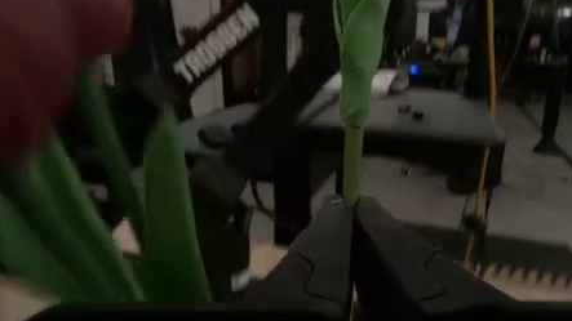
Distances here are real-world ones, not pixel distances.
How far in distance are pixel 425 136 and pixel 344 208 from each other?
0.66 metres

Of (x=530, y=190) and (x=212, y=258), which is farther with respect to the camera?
(x=530, y=190)

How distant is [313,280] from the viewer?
0.06m

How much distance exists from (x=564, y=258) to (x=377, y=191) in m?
1.25

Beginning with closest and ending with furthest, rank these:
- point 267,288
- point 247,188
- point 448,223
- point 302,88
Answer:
point 267,288, point 302,88, point 247,188, point 448,223

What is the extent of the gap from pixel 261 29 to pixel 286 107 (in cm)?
8.0

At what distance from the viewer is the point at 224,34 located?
388mm

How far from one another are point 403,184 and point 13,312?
2955mm

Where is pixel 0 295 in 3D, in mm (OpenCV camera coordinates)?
(-330, 157, 508)

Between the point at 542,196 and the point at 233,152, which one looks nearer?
the point at 233,152

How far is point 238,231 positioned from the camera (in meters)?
0.44

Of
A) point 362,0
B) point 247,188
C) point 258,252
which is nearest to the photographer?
point 362,0

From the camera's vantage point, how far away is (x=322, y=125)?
2.659 feet

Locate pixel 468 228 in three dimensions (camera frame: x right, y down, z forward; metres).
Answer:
(0.478, 0.179, 1.073)

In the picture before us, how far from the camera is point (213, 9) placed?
153.04 inches

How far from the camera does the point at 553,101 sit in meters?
4.24

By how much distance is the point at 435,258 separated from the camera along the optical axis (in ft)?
0.23

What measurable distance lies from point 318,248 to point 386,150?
68.8 cm

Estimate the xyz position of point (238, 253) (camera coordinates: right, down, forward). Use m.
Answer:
(-0.049, 0.096, 0.443)

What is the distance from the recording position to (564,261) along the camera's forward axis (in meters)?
2.17

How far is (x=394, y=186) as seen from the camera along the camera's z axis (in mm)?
3146

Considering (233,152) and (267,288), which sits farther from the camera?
(233,152)

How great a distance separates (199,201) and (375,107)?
23.20 inches
